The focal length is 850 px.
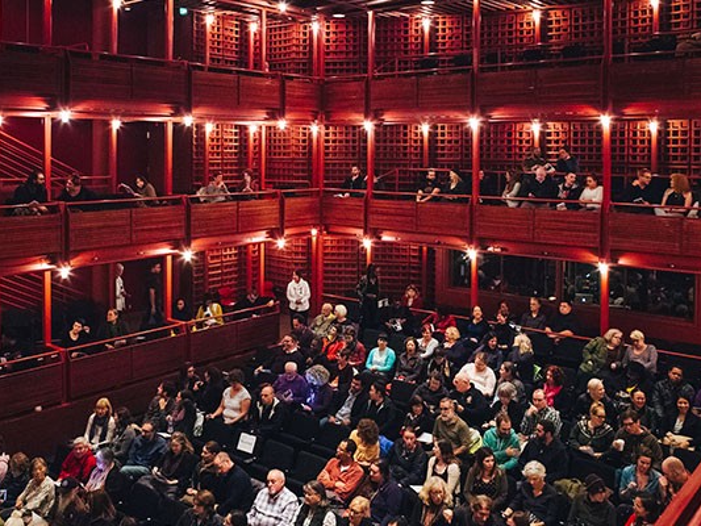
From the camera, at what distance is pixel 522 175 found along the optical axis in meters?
18.8

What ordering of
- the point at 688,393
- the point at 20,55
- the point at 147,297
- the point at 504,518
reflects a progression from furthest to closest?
the point at 147,297 > the point at 20,55 > the point at 688,393 > the point at 504,518

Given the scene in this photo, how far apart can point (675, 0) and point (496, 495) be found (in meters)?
13.4

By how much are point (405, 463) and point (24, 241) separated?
8389mm

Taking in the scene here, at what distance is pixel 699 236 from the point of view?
15982 mm

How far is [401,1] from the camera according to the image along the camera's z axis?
67.0 feet

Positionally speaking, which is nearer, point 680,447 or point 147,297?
point 680,447

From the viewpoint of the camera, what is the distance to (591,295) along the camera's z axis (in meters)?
20.0

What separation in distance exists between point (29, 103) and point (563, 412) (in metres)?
11.1

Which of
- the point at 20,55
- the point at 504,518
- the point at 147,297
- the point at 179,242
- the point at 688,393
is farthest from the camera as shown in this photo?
the point at 147,297

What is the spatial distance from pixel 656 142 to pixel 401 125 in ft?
23.1

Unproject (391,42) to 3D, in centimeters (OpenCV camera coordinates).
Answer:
(112, -606, 2349)

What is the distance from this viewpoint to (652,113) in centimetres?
1678

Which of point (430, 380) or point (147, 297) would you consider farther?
point (147, 297)

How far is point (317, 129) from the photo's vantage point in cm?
2195

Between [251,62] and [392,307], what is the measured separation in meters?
8.31

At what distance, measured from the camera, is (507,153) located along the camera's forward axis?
21864mm

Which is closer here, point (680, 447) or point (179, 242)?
point (680, 447)

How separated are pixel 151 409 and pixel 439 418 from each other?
511 centimetres

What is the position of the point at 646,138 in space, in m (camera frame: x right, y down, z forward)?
(6.67, -2.80, 19.44)

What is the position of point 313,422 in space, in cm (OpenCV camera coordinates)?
(-58, 250, 1330)

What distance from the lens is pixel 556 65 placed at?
18187 millimetres

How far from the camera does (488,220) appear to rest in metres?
18.9
